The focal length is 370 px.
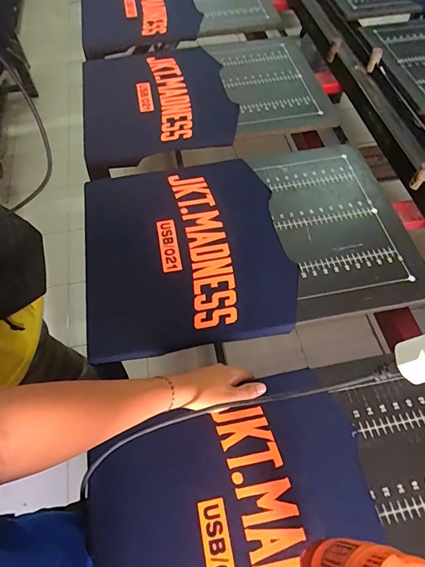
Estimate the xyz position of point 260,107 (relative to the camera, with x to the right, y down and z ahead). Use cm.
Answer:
(12.0, -43.6, 92.5)

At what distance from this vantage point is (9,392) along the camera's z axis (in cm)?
34.2

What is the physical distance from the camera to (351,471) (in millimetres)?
498

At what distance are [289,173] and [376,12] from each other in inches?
31.88

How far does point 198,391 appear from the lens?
50.9 cm

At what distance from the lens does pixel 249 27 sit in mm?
1164

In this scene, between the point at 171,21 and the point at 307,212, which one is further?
the point at 171,21

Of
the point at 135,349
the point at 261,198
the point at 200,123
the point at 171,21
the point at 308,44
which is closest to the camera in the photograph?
the point at 135,349

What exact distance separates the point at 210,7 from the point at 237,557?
1437 millimetres

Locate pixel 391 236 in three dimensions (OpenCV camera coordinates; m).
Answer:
(0.340, -0.090, 0.709)

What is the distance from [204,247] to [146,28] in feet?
2.837

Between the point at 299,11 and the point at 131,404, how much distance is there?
1289mm

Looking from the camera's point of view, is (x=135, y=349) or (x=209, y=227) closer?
(x=135, y=349)

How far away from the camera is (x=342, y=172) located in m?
0.794

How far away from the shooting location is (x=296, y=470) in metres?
0.500

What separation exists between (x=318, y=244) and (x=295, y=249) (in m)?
0.047

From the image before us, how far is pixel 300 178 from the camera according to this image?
79.3cm

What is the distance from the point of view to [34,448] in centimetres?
33.5

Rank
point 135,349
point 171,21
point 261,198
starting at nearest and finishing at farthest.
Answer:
point 135,349 < point 261,198 < point 171,21

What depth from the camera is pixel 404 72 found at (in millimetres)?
982

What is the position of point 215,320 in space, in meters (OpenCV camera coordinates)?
(0.004, 0.062, 0.621)

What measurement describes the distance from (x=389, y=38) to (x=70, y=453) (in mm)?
1319

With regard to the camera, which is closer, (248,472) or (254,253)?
(248,472)
